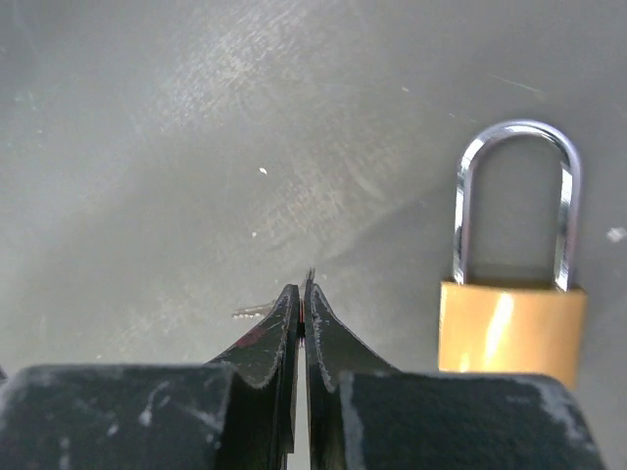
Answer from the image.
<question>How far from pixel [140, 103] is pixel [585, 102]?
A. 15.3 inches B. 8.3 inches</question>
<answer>B</answer>
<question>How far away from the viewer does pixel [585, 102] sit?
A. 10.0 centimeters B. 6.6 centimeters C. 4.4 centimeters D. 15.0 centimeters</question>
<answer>D</answer>
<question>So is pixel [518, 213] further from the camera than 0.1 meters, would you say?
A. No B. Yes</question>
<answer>B</answer>
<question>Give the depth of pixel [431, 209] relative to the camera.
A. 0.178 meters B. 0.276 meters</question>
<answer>A</answer>
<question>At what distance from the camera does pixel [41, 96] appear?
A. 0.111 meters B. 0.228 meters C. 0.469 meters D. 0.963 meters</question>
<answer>B</answer>
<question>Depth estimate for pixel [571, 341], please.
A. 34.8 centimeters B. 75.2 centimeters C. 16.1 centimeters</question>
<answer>C</answer>
